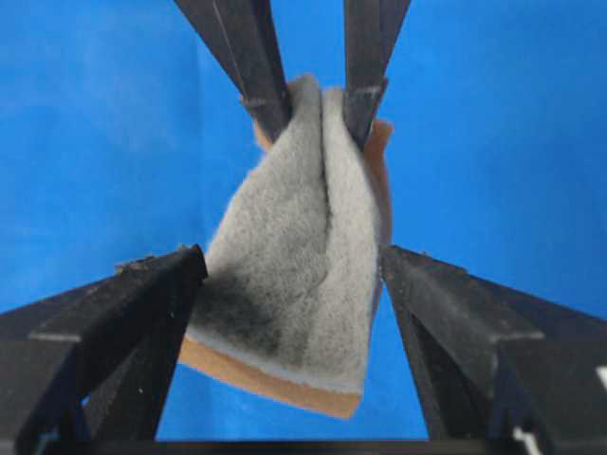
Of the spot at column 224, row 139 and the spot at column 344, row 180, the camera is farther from the spot at column 224, row 139.
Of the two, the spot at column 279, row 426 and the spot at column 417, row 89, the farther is the spot at column 417, row 89.
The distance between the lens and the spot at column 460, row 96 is 38.3 cm.
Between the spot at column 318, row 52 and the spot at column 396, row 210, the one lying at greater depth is the spot at column 318, row 52.
